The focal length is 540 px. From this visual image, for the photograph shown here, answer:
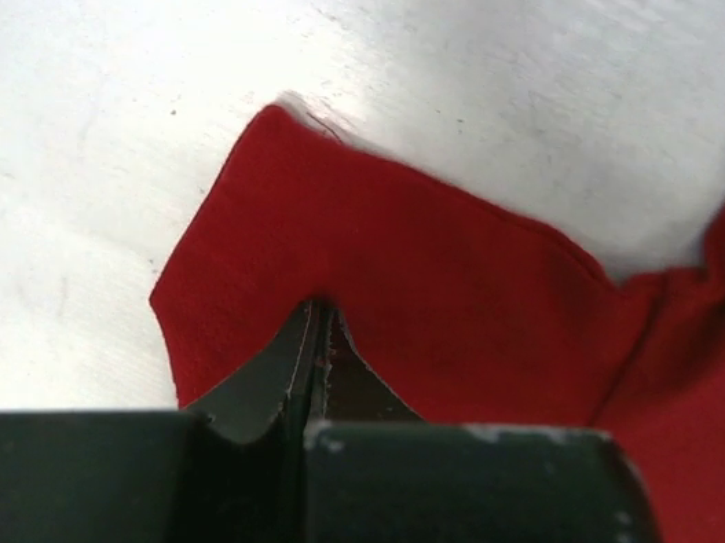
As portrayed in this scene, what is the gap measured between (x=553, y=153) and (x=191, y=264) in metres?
0.096

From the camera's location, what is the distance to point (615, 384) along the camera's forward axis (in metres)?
0.131

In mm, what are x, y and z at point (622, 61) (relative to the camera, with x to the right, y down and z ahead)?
(51, -41, 106)

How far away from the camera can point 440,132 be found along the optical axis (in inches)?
4.68

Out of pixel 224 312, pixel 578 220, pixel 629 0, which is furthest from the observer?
pixel 224 312

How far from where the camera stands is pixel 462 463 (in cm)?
3.2

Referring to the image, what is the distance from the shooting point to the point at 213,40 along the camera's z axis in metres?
0.118

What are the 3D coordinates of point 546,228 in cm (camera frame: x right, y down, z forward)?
(4.1, -1.0, 12.3)

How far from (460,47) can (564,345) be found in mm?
72

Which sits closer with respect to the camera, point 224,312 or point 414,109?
point 414,109

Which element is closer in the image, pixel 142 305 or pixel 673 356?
pixel 673 356

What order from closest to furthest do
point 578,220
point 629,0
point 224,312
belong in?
1. point 629,0
2. point 578,220
3. point 224,312

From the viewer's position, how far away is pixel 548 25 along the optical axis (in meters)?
0.105

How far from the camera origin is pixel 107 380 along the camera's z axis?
180 mm

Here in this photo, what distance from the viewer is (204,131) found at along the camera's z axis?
12.9cm

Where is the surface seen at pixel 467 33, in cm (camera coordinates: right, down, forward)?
(2.1, -4.8, 10.8)

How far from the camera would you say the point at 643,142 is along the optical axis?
11.2cm

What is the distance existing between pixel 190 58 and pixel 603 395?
126mm

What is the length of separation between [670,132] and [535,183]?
0.027 m

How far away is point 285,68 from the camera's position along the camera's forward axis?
0.118 meters

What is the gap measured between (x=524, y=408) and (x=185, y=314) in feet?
0.316

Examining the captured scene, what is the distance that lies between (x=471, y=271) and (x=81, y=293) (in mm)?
118

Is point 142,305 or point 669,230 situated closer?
point 669,230
